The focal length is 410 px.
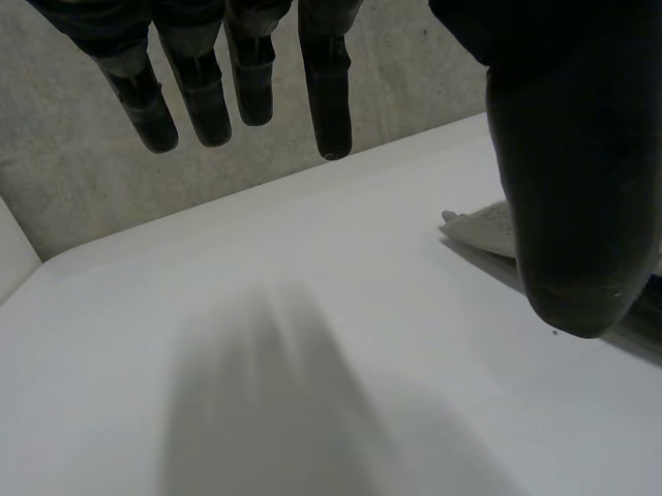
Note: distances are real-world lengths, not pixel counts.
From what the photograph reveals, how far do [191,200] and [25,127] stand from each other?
230mm

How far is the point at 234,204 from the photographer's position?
1.910 feet

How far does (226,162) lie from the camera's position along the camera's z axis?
0.626 meters

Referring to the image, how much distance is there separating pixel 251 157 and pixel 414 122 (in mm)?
282

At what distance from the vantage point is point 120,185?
0.593 m

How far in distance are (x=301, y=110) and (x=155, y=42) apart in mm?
220

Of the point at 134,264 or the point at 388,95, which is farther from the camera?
the point at 388,95

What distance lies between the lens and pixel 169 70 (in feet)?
1.844

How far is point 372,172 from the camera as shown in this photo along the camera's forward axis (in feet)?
1.820

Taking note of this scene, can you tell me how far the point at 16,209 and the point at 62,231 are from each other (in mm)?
63

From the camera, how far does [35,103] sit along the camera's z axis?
53.1 cm

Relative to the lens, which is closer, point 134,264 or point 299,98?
point 134,264

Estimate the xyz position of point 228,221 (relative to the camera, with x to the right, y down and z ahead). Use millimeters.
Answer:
(-131, -38, 513)

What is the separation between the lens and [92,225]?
1.967ft

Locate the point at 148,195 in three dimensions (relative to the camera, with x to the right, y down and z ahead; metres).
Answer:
(-0.276, -0.084, 0.609)

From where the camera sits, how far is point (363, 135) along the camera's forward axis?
67.6 centimetres

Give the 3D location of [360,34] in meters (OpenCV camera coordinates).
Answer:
(0.044, -0.334, 0.621)

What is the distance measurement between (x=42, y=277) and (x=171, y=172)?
220mm

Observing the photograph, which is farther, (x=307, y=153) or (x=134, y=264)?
(x=307, y=153)

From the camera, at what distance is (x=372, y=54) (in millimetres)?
636

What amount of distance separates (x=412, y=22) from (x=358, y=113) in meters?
0.163
